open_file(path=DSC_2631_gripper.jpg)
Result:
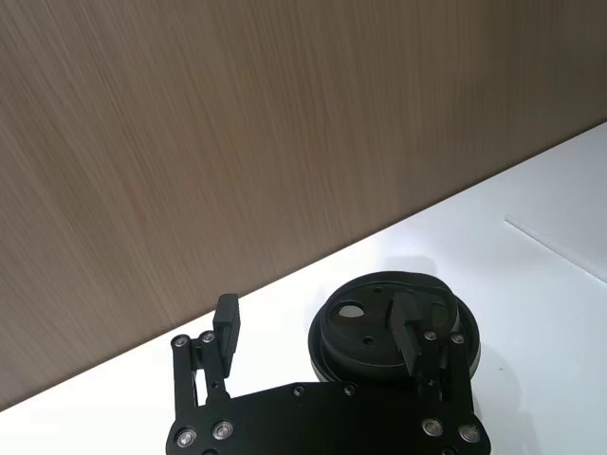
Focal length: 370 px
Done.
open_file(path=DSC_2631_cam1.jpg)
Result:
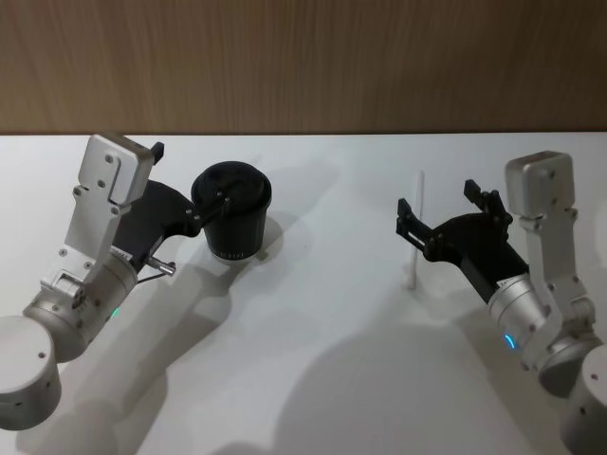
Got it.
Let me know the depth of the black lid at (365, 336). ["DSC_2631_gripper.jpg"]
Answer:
Roughly 0.189 m.
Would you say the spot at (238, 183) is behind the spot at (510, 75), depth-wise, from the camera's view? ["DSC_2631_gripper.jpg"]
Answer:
No.
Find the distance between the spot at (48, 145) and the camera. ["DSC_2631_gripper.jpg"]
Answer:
Roughly 0.294 m.
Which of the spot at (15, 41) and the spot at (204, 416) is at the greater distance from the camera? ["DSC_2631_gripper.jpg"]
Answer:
The spot at (15, 41).
